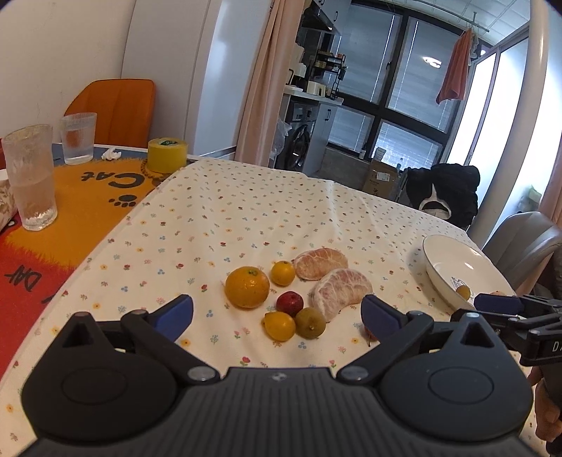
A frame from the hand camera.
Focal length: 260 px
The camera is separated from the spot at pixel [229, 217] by 35 centimeters.
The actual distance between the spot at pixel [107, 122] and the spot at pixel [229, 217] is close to 90 centimeters.
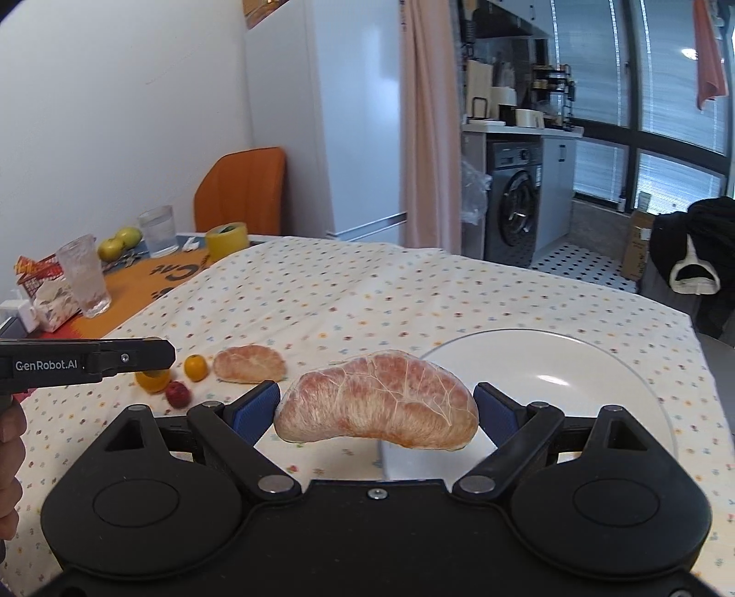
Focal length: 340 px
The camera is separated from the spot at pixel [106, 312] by 43 centimeters.
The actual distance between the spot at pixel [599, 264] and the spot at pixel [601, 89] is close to 136 centimeters.
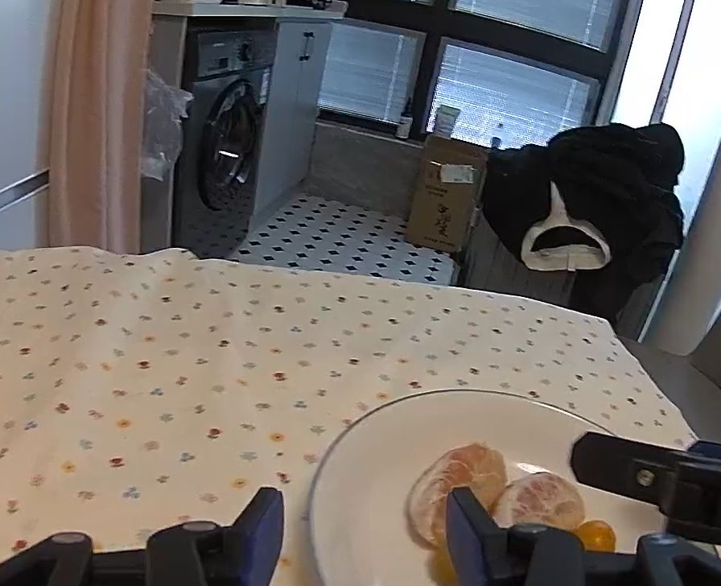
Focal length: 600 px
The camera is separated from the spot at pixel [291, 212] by 259 centimeters.
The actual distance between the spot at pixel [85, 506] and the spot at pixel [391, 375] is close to 22 centimeters.
